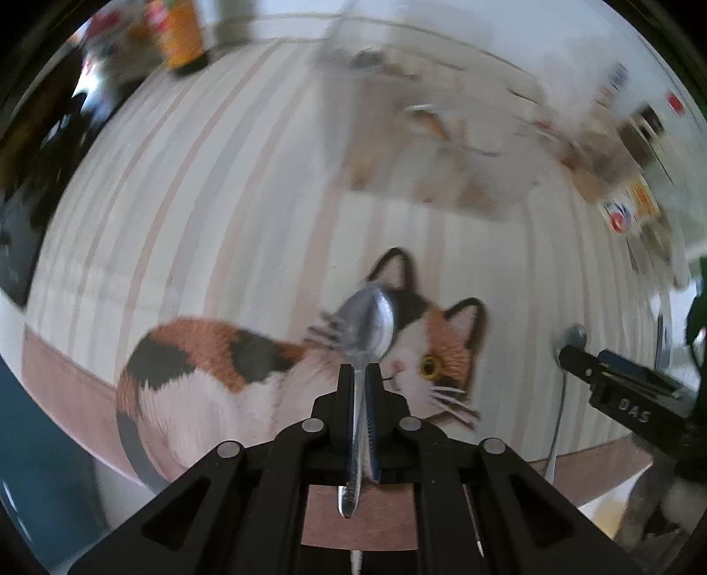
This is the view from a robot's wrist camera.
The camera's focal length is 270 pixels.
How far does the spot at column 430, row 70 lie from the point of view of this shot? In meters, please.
It's roughly 0.245 m from the lens.

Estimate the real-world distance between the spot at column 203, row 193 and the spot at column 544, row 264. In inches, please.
Close to 11.6 in.

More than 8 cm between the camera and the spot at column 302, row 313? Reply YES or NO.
YES

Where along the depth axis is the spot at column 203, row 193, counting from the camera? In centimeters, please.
I'd say 17.8 cm.

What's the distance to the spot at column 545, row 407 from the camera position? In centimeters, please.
Approximately 17.4 cm.

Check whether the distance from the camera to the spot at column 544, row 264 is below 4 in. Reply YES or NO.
NO

